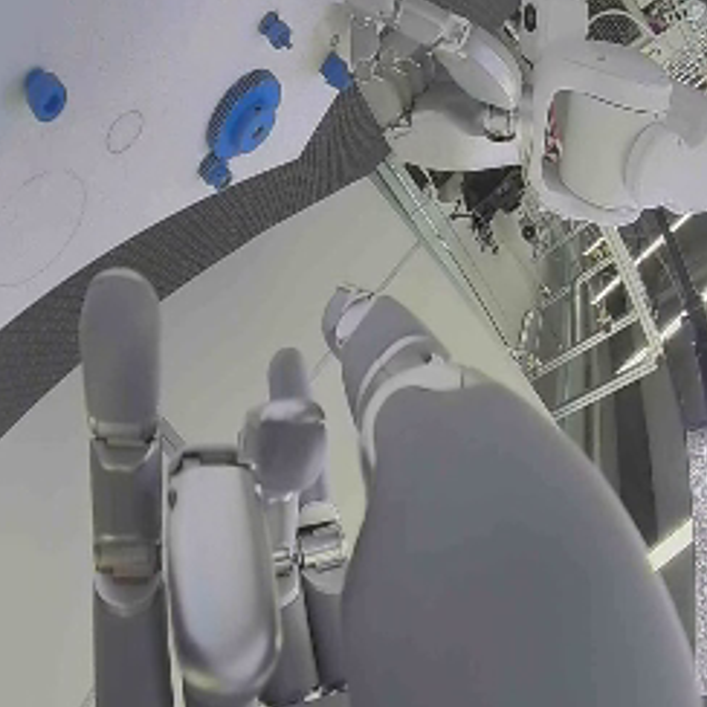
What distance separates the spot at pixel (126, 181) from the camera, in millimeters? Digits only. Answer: 231
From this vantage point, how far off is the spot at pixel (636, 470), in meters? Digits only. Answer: 2.214
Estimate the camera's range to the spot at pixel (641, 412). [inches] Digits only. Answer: 93.8
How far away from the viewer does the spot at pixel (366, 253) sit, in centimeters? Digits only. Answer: 138.7
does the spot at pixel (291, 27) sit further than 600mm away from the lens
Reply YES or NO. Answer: NO
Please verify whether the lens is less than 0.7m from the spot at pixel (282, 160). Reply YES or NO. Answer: YES
